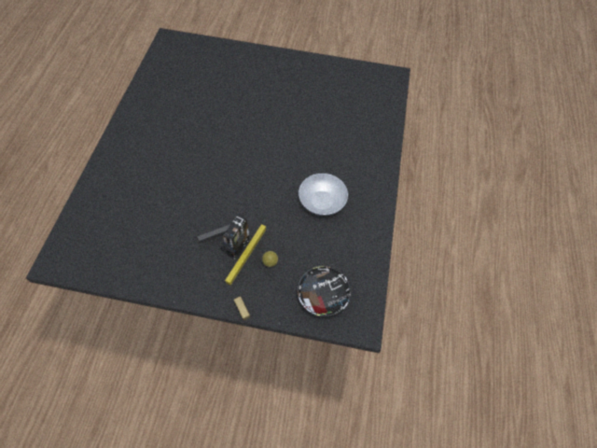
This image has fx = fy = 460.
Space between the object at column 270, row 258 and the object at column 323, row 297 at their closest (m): 0.077 m
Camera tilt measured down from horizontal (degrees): 60°
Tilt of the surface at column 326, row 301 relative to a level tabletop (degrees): 1°
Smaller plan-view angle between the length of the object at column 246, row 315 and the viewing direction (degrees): 32°
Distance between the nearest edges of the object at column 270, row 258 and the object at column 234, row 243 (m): 0.063 m
